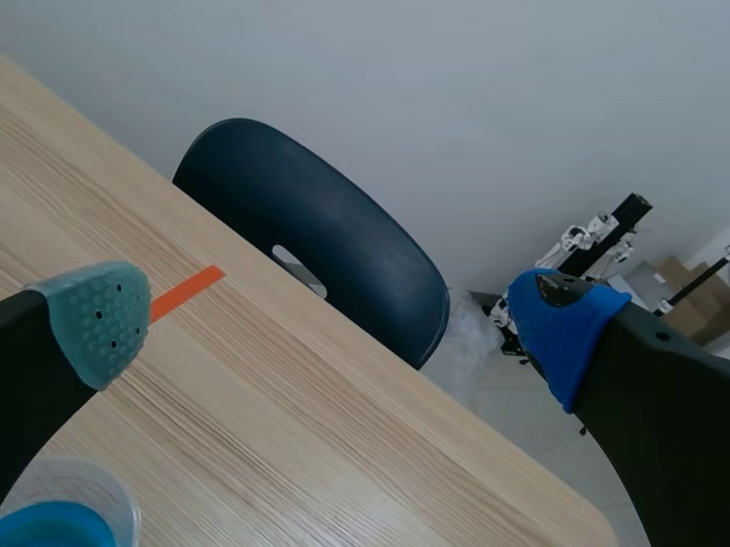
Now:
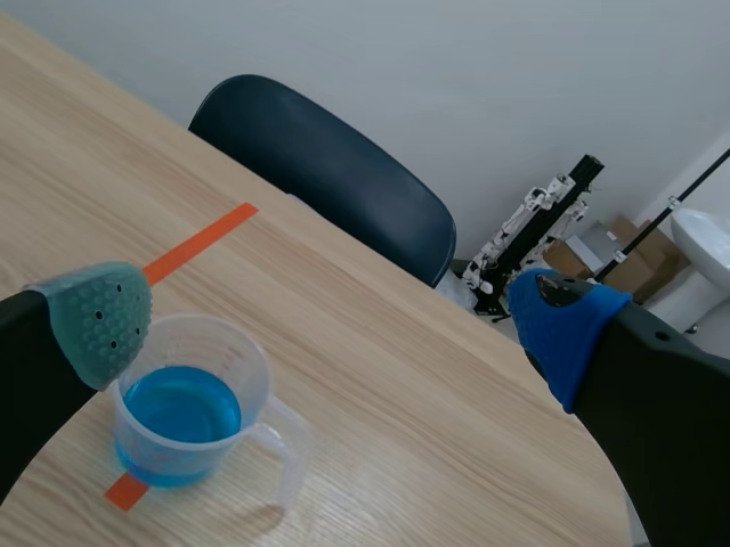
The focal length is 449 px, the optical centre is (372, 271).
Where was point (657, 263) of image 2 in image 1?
[711, 313]
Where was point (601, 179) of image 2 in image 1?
[648, 220]
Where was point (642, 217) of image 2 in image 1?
[696, 259]
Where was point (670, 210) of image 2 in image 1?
[726, 260]
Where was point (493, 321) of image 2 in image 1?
[520, 363]
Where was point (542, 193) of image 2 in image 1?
[580, 232]
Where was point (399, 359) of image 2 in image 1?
[356, 467]
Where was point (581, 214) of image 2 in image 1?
[624, 256]
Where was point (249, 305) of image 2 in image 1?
[183, 398]
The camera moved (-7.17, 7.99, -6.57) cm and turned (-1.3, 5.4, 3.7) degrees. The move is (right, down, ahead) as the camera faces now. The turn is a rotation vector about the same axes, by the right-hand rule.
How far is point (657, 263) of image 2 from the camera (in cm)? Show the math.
Match in image 1: (711, 313)
Lens distortion: small
Without the rotation = (711, 313) rotated by (1.3, -5.4, -3.7) degrees = (650, 281)
Disparity in y = 281 − 263 = 18 px
Pixels from centre = 281 − 271 = 10 px
Depth = (focal length × move down − pixels from centre × move ahead) ÷ disparity = (449 × 7.99 − 10 × (-6.57)) ÷ 18 = (3587.51 − (-65.7)) ÷ 18 = 3653.21 ÷ 18 = 203.0 cm
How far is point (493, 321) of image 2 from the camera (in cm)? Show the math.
Match in image 1: (520, 363)
Lens distortion: small
Without the rotation = (520, 363) rotated by (1.3, -5.4, -3.7) degrees = (479, 342)
Disparity in y = 342 − 321 = 21 px
Pixels from centre = 342 − 271 = 71 px
Depth = (focal length × move down − pixels from centre × move ahead) ÷ disparity = (449 × 7.99 − 71 × (-6.57)) ÷ 21 = (3587.51 − (-466.47)) ÷ 21 = 4053.98 ÷ 21 = 193.0 cm
